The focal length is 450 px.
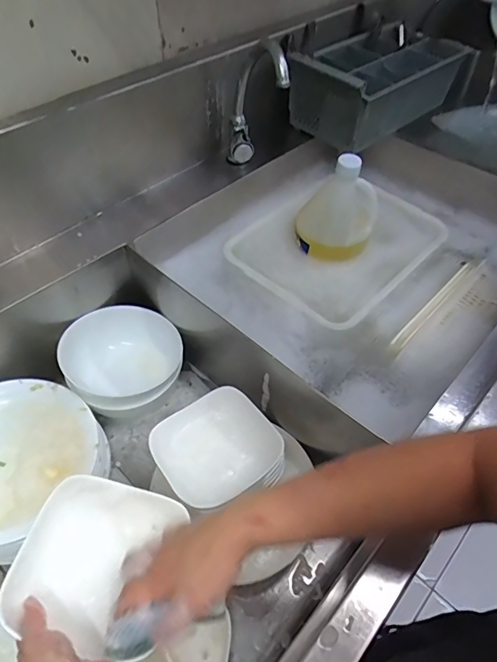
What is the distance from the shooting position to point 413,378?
26.88 inches

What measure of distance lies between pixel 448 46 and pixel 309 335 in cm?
68.9

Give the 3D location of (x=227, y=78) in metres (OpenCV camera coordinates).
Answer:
(-0.035, -0.433, 0.768)

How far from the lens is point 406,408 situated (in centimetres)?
65.1

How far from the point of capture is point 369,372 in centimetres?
68.1

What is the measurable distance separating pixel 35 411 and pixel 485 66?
1227 millimetres

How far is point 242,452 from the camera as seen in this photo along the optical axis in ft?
1.959

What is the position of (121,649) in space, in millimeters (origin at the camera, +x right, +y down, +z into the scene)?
(-102, 257, 362)

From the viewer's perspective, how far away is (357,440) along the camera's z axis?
21.37 inches

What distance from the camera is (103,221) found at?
29.35 inches

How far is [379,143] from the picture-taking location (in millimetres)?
915

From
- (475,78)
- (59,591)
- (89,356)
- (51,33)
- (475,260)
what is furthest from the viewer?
(475,78)

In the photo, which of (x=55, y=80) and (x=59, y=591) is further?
(x=55, y=80)

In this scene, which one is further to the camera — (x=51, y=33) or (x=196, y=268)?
(x=196, y=268)

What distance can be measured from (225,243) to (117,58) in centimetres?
33.3

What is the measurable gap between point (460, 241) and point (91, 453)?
767 millimetres

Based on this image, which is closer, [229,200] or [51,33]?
[51,33]

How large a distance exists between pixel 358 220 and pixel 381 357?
0.269 meters

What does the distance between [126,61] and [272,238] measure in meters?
0.373

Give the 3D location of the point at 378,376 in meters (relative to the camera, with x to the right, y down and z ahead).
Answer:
(0.197, 0.069, 0.679)

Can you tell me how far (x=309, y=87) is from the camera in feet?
2.766

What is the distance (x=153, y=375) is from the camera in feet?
2.463

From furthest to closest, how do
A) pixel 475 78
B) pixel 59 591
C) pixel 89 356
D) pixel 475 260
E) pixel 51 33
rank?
pixel 475 78, pixel 475 260, pixel 89 356, pixel 51 33, pixel 59 591
